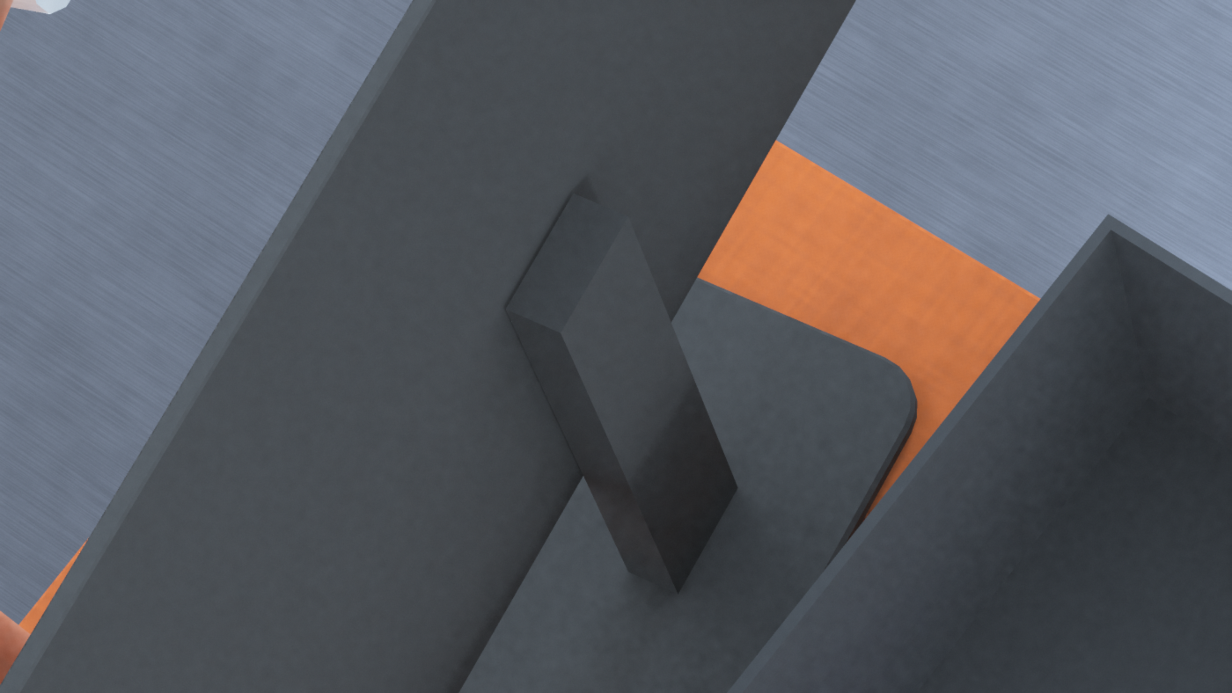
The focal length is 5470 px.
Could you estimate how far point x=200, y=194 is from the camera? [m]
Around 3.33 meters
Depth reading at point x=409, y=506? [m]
Around 2.12 meters
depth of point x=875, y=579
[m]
Around 2.22 meters
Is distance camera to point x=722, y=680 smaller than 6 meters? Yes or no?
Yes
